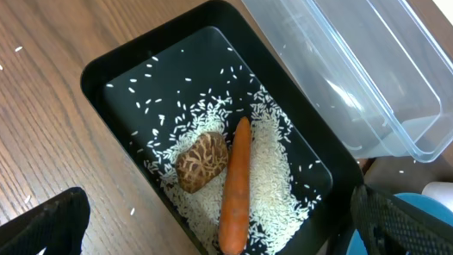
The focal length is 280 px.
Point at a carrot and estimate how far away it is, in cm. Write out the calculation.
Location: (235, 201)
Edges: (223, 185), (248, 186)
Span in the image = √((248 − 223)² + (186 − 185)²) = 25 px
Actual span ≈ 2.5 cm
Depth = focal length × actual span ÷ span in the image = 280 × 2.5 ÷ 25 = 28.0 cm
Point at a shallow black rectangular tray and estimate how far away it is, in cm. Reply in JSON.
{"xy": [211, 28], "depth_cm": 34.7}
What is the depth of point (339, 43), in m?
0.274
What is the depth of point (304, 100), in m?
0.321
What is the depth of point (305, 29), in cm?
30.3
